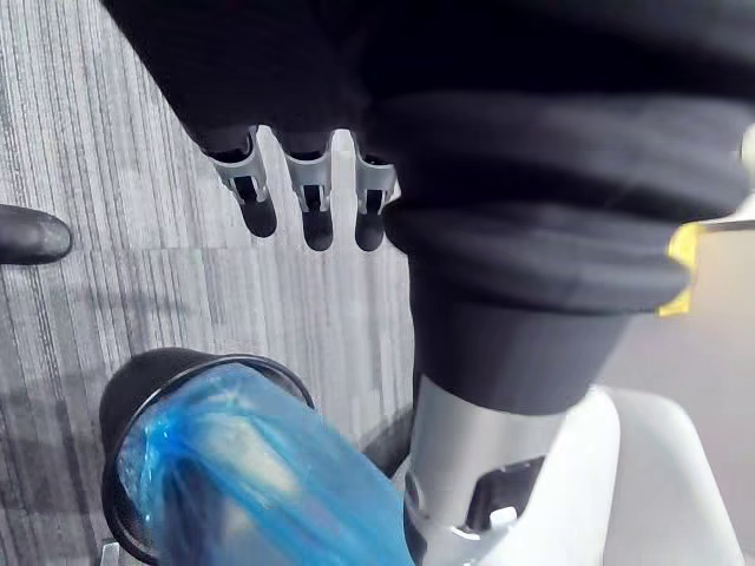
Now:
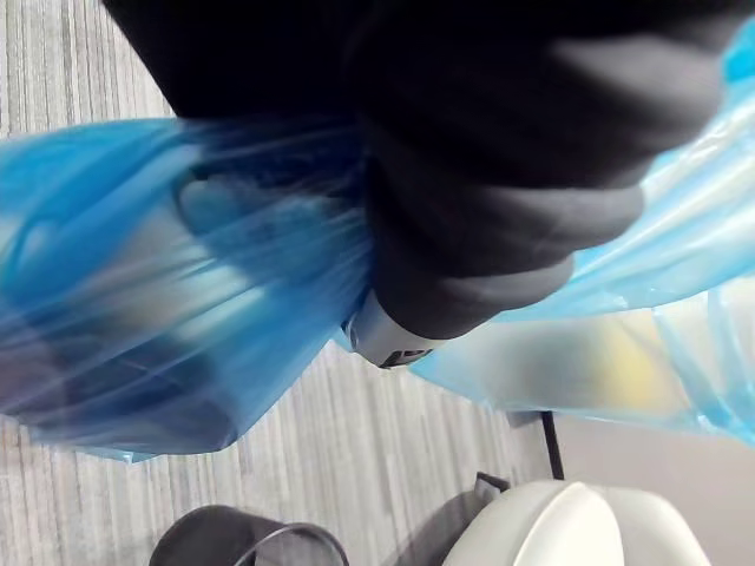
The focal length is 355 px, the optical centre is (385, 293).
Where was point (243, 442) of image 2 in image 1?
[214, 289]
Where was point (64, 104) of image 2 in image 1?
out of view
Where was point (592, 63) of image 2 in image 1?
moved
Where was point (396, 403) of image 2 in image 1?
[397, 282]
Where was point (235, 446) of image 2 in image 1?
[204, 290]
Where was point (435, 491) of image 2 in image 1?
hidden
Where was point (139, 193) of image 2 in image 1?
out of view
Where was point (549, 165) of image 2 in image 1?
on the gripper
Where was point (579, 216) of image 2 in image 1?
moved
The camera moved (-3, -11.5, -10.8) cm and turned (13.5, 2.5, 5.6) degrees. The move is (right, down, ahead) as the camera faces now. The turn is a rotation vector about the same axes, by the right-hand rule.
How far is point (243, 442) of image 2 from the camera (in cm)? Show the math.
Same point in image 1: (214, 289)
Lens distortion: small
Corrected for the turn = (214, 289) rotated by (-13.5, -2.5, -5.6) degrees = (193, 394)
Parallax in x = 193 - 243 = -50 px
Pixels from centre = 193 - 385 = -192 px
Depth = (focal length · move right - pixels from centre · move ahead) / parallax = (355 · (-3) - (-192) · (-10.8)) / (-50) = (-1065 - 2073.6) / (-50) = -3138.6 / (-50) = 62.8 cm
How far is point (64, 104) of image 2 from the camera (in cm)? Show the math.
Same point in image 1: out of view, so can't triangulate
Estimated depth ≈ 51.0 cm
